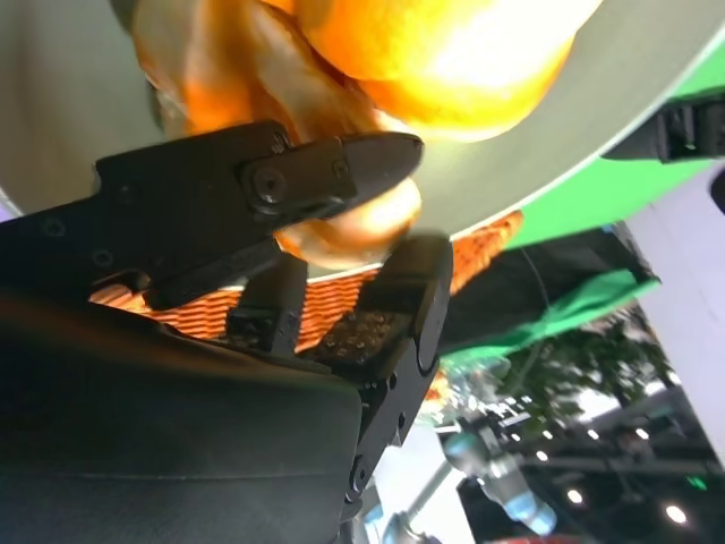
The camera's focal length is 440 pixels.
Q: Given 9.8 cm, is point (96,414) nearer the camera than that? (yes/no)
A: yes
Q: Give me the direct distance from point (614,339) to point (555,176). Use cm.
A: About 405.9 cm apart.
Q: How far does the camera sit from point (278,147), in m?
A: 0.086 m.
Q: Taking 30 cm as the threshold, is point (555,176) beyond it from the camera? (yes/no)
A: no
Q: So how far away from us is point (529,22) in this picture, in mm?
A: About 111 mm from the camera.
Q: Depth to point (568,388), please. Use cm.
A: Around 406.3 cm.
